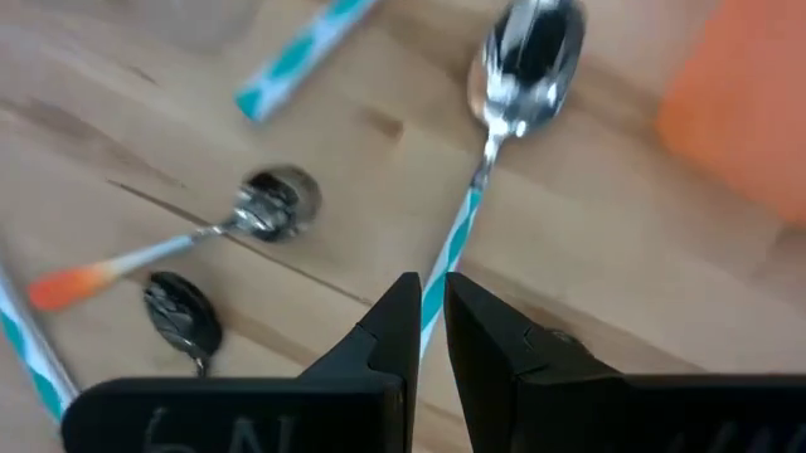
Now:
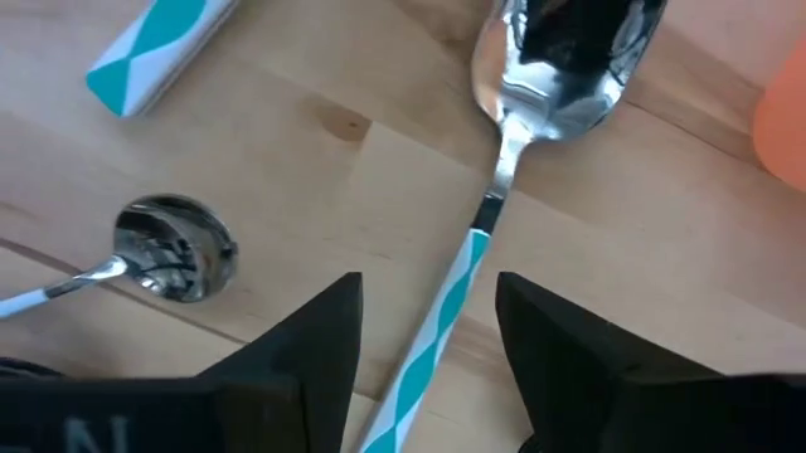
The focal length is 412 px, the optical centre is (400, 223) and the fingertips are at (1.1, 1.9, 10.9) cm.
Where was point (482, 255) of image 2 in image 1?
[476, 207]
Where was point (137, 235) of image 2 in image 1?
[257, 192]
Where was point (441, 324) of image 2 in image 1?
[450, 256]
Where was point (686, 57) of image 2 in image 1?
[609, 76]
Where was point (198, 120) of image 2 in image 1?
[298, 125]
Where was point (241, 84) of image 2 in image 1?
[325, 102]
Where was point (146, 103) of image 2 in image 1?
[271, 113]
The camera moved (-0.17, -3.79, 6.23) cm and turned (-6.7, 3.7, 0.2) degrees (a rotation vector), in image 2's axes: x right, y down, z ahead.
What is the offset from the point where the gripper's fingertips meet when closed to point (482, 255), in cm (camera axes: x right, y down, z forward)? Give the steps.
Same point in image 1: (476, 207)
Lens distortion: small
Without the rotation = (476, 207) rotated by (6.7, -3.7, -0.2) degrees = (449, 158)
Shift in y = 158 − 255 = -97 px
Pixels from centre = 158 − 223 = -65 px
Depth = (focal length × move down − pixels from centre × move ahead) / shift = (412 × (-3.79) − (-65) × 6.23) / (-97) = (-1561.48 − (-404.95)) / (-97) = -1156.53 / (-97) = 11.9 cm
Right of the camera = (x − centre x) × depth / focal length = (482 − 400) × 11.9 / 412 = 2.4 cm
Down from the camera = (y − centre y) × depth / focal length = (255 − 223) × 11.9 / 412 = 0.9 cm
Offset = (right, down, depth) − fingertips = (2.4, 0.9, 11.9) − (1.1, 1.9, 10.9) = (1.3, -1.0, 1.0) cm
Between the fingers? maybe
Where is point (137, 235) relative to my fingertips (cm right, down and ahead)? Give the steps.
Same point in image 1: (257, 192)
Lens distortion: small
Without the rotation = (257, 192) rotated by (6.7, -3.7, -0.2) degrees = (224, 142)
Shift in y = 142 − 235 = -93 px
Pixels from centre = 142 − 223 = -81 px
Depth = (focal length × move down − pixels from centre × move ahead) / shift = (412 × (-3.79) − (-81) × 6.23) / (-93) = (-1561.48 − (-504.63)) / (-93) = -1056.85 / (-93) = 11.4 cm
Right of the camera = (x − centre x) × depth / focal length = (137 − 400) × 11.4 / 412 = -7.3 cm
Down from the camera = (y − centre y) × depth / focal length = (235 − 223) × 11.4 / 412 = 0.3 cm
Offset = (right, down, depth) − fingertips = (-7.3, 0.3, 11.4) − (1.1, 1.9, 10.9) = (-8.4, -1.6, 0.5) cm
Between the fingers? no
